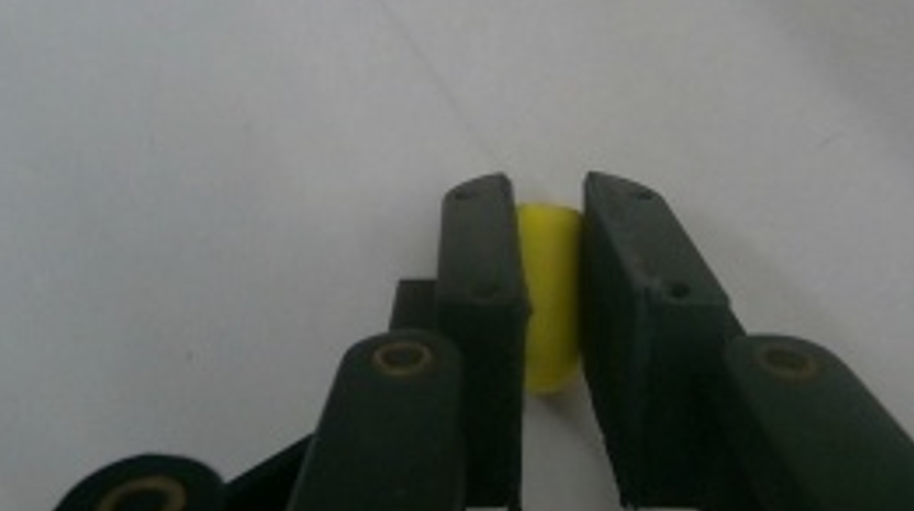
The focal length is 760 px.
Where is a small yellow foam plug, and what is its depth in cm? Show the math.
Position in the image: (548, 222)
Edges: (549, 208), (549, 390)
Apparent size = 390 − 208 = 182 px
Actual size ≈ 2.2 cm
Depth = focal length × actual size / apparent size = 760 × 2.2 / 182 = 9.2 cm
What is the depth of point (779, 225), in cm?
11.8
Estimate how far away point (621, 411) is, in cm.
7.8
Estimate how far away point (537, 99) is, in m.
0.128
